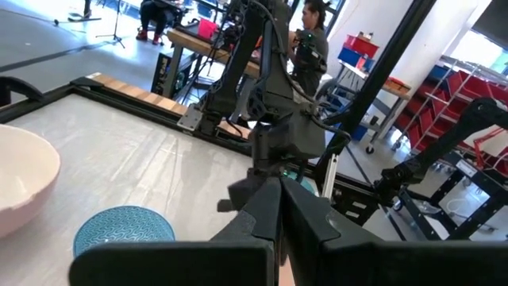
Q: Swinging the camera left or right would put the light blue bowl at x=123, y=230 closer to the centre of view. Which is it?
A: Left
Q: A person stands in front of the camera, facing it. Which of their hands, left or right, is farther from the light blue bowl at x=123, y=230?
A: Left
